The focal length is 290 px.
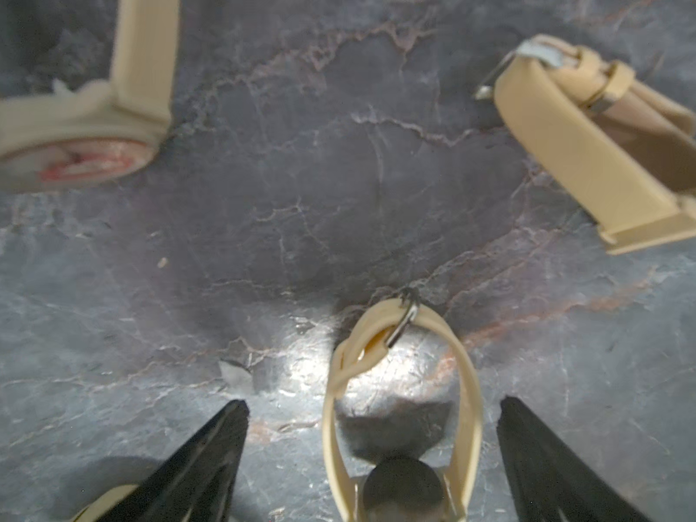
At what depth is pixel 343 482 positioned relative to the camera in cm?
10.0

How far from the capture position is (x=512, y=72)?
0.07 metres

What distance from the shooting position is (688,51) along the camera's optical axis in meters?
0.07

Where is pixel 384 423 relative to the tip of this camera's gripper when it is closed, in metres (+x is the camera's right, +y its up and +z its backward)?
(0.006, -0.011, -0.017)

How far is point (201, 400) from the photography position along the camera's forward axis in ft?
0.36

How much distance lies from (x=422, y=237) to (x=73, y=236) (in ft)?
0.34

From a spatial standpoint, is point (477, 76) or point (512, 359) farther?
point (512, 359)

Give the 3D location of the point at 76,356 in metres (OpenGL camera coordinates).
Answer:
(-0.088, -0.029, -0.104)

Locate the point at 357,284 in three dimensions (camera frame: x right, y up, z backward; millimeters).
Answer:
(4, -7, -96)

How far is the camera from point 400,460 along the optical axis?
115 mm

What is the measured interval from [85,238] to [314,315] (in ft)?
0.23

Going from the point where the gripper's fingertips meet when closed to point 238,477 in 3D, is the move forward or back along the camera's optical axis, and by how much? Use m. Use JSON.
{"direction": "forward", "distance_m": 0.024}

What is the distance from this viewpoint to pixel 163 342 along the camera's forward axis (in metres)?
0.10

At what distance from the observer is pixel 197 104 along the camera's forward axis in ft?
0.27

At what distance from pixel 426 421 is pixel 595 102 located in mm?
111

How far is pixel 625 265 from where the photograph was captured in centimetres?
9.4

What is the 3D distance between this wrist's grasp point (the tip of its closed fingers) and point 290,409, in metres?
0.03

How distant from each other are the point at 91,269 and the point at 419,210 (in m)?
0.10

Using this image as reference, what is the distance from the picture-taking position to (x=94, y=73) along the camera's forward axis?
0.08 meters

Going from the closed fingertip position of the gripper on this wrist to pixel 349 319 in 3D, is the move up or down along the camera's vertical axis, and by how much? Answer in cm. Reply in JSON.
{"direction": "up", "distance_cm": 3.0}

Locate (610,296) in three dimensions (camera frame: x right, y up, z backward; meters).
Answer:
(0.095, -0.012, -0.097)

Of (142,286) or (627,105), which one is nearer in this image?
(627,105)

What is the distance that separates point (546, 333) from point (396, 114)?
0.293 ft

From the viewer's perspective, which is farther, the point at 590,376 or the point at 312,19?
the point at 590,376

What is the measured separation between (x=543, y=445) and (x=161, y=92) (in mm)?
119
